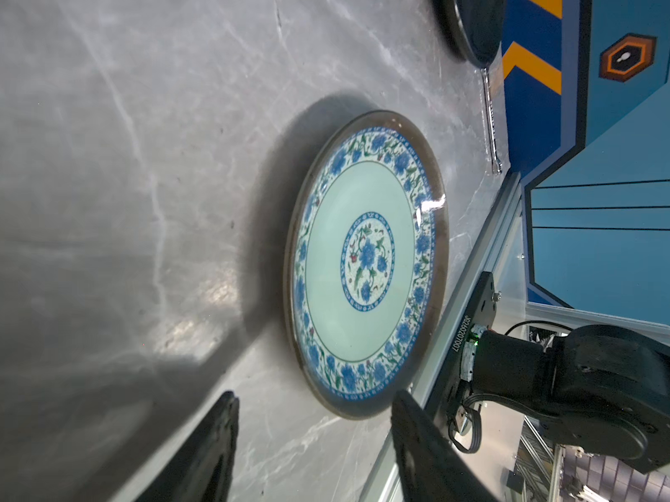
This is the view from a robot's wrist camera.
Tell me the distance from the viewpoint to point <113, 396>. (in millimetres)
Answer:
Around 79 millimetres.
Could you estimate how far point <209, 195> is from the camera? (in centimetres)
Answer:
About 9.6 centimetres.
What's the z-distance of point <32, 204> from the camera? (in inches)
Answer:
Estimated at 2.5 inches.
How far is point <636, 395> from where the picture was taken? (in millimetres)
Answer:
The depth is 206 millimetres.
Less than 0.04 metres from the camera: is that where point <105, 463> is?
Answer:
No.
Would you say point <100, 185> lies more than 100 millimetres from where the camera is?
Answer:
No.
